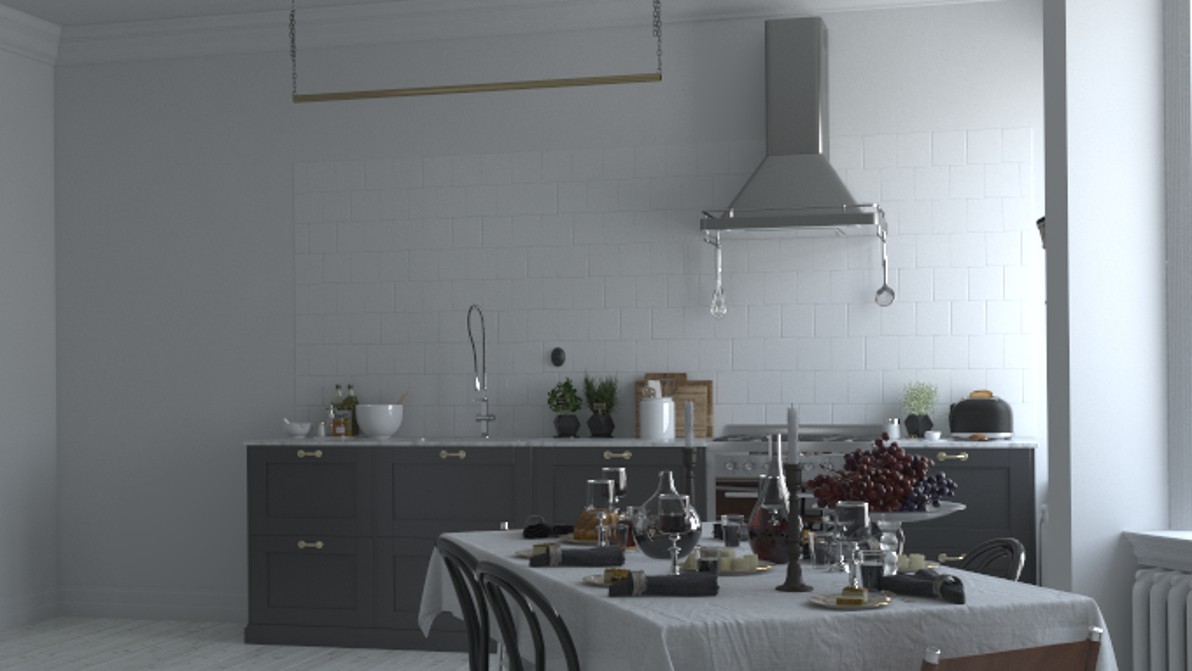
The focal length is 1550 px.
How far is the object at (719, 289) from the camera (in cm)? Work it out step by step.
Edge pixels: (718, 243), (718, 318)
Physical size ≈ 37.8 cm
Size in pixels = 318 - 243 = 75 px
Depth = focal length * physical size / size in pixels = 1550 * 37.8 / 75 = 781.2 cm
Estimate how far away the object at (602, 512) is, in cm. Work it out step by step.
Edge pixels: (601, 479), (600, 546)
Physical size ≈ 19.0 cm
Size in pixels = sqrt((601 - 600)^2 + (546 - 479)^2) = 67 px
Depth = focal length * physical size / size in pixels = 1550 * 19.0 / 67 = 439.6 cm
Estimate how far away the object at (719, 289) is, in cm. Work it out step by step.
Edge pixels: (717, 244), (717, 318)
Physical size ≈ 37.5 cm
Size in pixels = 318 - 244 = 74 px
Depth = focal length * physical size / size in pixels = 1550 * 37.5 / 74 = 785.5 cm
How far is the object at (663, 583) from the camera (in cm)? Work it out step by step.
Edge pixels: (608, 585), (718, 584)
Physical size ≈ 25.5 cm
Size in pixels = sqrt((718 - 608)^2 + (585 - 584)^2) = 110 px
Depth = focal length * physical size / size in pixels = 1550 * 25.5 / 110 = 359.3 cm
